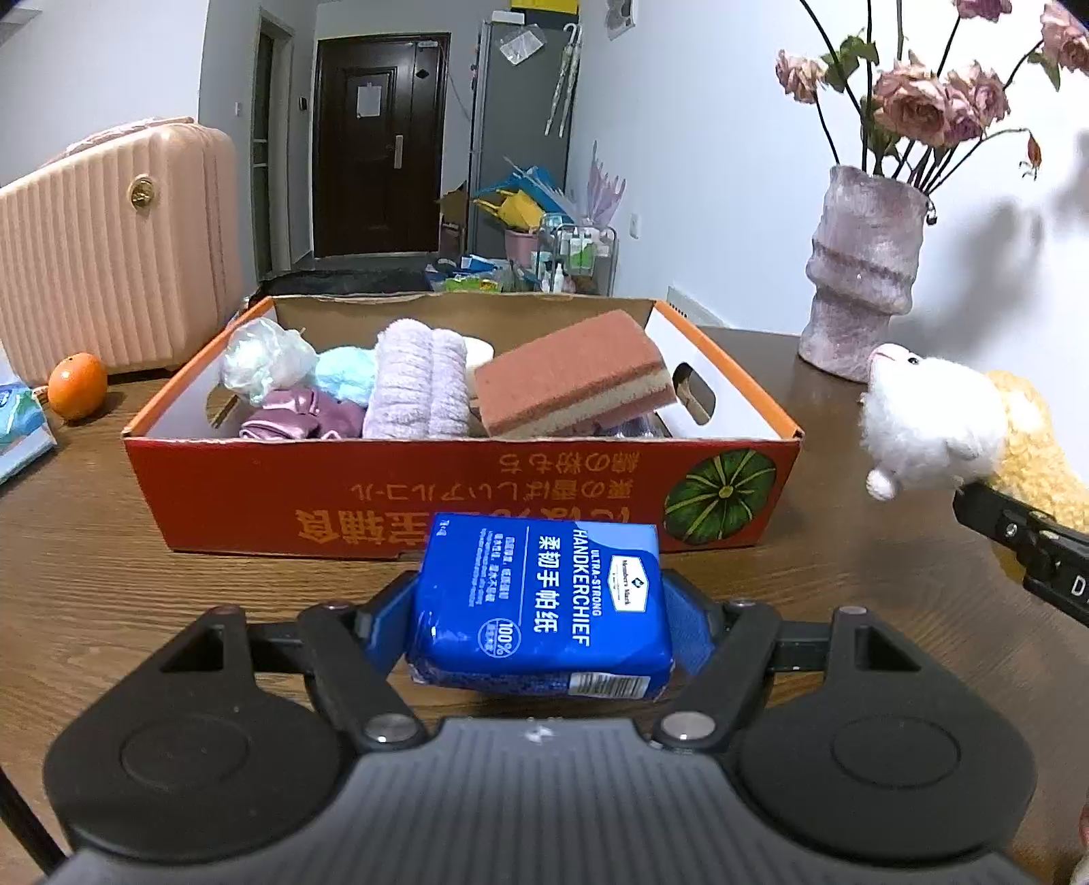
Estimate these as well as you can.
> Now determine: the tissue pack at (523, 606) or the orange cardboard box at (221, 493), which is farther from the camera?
The orange cardboard box is further.
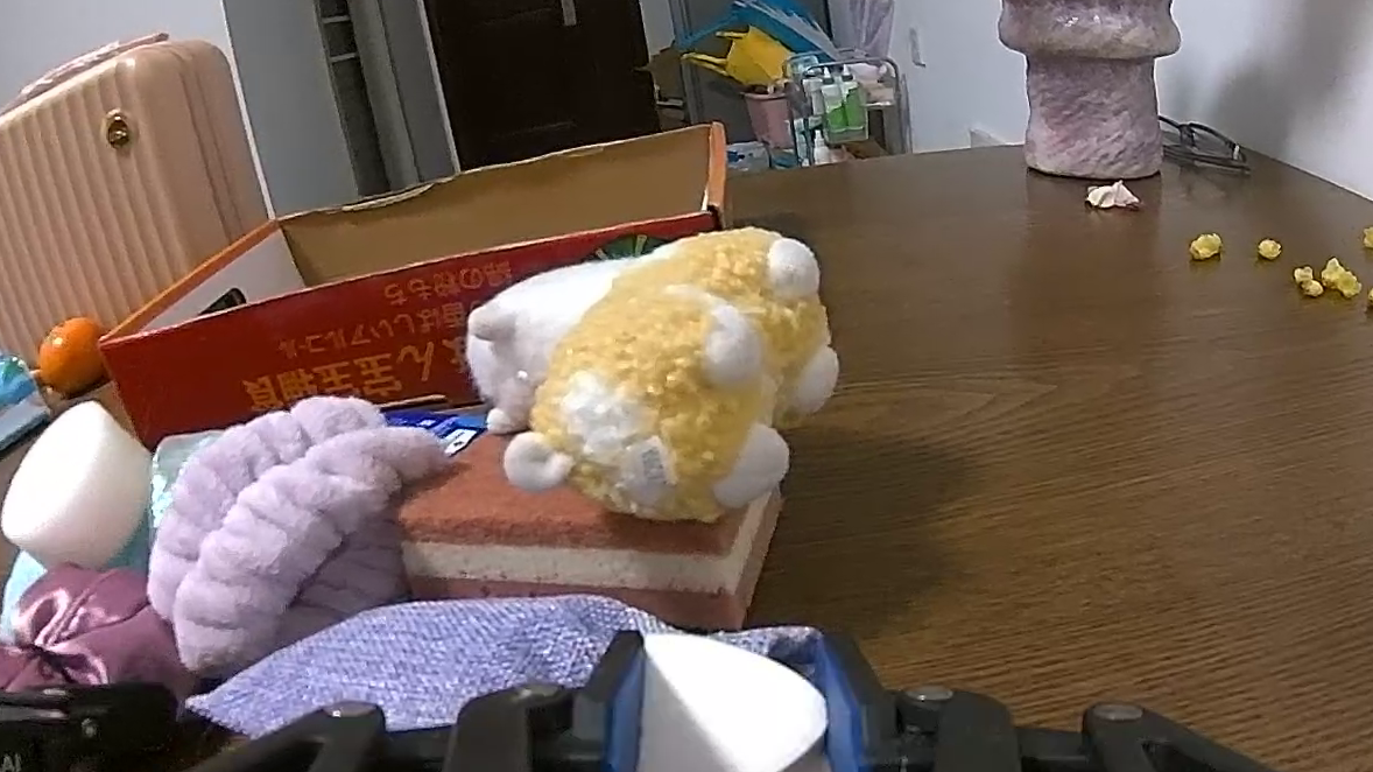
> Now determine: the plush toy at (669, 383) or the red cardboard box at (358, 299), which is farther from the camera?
The red cardboard box is further.
